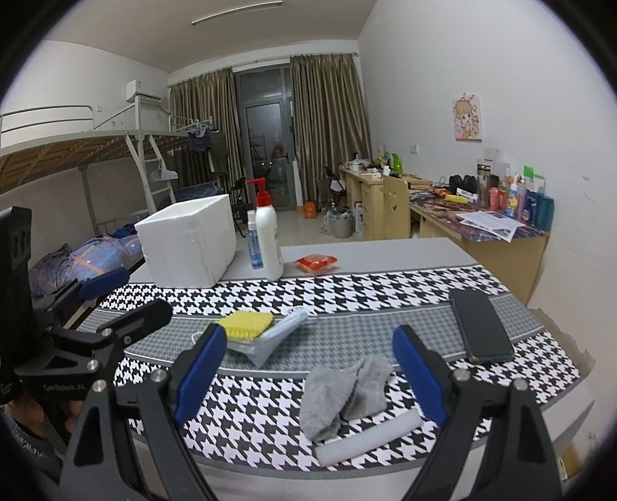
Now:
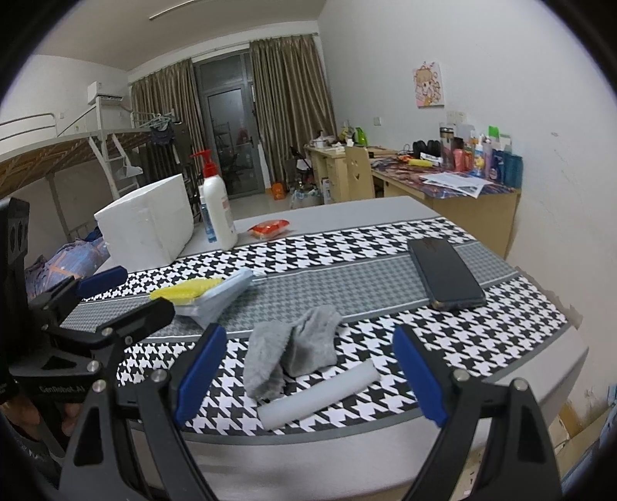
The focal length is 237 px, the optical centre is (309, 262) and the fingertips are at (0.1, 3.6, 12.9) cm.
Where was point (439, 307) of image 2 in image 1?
[474, 361]
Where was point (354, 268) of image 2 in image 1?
[400, 315]
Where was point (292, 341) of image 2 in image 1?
[354, 392]
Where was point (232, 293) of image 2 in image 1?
[287, 333]
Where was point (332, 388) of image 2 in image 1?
[381, 432]
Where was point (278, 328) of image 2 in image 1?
[341, 380]
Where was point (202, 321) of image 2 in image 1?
[256, 359]
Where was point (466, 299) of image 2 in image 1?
[498, 355]
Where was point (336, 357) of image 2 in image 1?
[385, 404]
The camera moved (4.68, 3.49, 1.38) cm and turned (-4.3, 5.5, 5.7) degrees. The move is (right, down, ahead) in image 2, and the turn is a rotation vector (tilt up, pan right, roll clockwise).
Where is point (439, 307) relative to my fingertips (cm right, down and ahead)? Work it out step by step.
Match in image 1: (474, 361)
Lens distortion: too large to triangulate
Estimated depth ≈ 23.7 cm
Right of the camera ≈ 14.7 cm
Down from the camera ≈ 5.1 cm
From the fingertips = (right, down, depth) − fingertips = (14.7, 5.1, 23.7) − (0.1, 3.6, 12.9) = (14.6, 1.5, 10.8) cm
Would closing now pinch that exact spot? no
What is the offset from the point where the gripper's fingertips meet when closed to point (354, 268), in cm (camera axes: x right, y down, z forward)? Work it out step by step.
Match in image 1: (400, 315)
Lens distortion: too large to triangulate
Estimated depth ≈ 33.8 cm
Right of the camera ≈ 6.5 cm
Down from the camera ≈ 0.7 cm
From the fingertips = (right, down, depth) − fingertips = (6.5, 0.7, 33.8) − (0.1, 3.6, 12.9) = (6.4, -2.9, 20.9) cm
Would closing now pinch that exact spot? no
